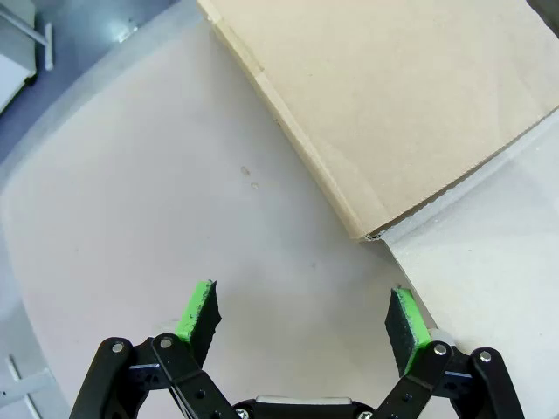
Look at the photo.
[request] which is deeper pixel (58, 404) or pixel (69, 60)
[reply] Pixel (69, 60).
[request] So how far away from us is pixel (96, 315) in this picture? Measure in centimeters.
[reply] 26.4 cm.
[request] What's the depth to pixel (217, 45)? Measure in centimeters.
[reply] 27.0 cm.
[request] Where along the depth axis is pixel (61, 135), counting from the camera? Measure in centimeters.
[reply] 29.4 cm.
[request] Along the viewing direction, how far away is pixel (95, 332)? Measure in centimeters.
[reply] 26.3 cm.
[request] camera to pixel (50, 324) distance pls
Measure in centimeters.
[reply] 27.4 cm.
